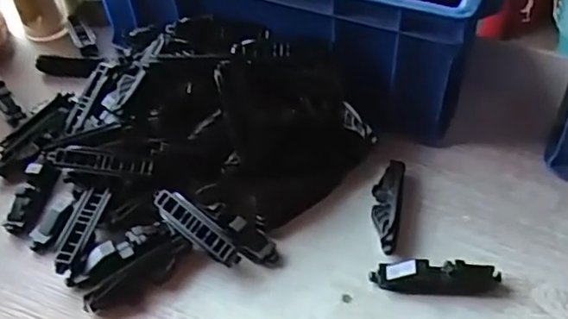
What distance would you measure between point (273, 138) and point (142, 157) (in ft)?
0.318

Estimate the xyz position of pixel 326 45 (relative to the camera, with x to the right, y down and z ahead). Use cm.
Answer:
(3.2, -8.5, 45.2)

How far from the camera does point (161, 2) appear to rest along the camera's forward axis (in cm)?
51.5

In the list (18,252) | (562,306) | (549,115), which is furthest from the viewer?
(549,115)

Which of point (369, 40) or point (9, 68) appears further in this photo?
point (9, 68)

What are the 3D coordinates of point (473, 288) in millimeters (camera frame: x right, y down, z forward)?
(123, 84, 393)

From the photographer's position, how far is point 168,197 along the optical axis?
0.433 meters

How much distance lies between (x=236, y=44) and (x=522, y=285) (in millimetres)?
267

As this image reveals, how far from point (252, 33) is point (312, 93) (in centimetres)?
6.9

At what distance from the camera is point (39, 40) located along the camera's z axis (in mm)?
614

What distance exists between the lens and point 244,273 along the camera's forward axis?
41.0cm

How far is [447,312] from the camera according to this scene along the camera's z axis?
15.26 inches

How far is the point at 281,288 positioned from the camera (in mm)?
405

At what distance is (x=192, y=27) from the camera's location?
0.487 metres

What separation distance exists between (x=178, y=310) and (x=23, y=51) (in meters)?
0.365

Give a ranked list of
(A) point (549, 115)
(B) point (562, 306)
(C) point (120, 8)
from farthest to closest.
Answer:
(C) point (120, 8) > (A) point (549, 115) > (B) point (562, 306)

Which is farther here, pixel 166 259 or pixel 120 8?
pixel 120 8

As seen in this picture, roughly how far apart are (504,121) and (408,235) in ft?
0.476

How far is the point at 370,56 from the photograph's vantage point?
0.446 metres

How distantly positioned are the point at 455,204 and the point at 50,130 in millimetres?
329

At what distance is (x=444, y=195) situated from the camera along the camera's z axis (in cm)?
45.5

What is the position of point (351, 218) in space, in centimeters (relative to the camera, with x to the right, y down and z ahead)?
(5.0, 4.3, 44.3)
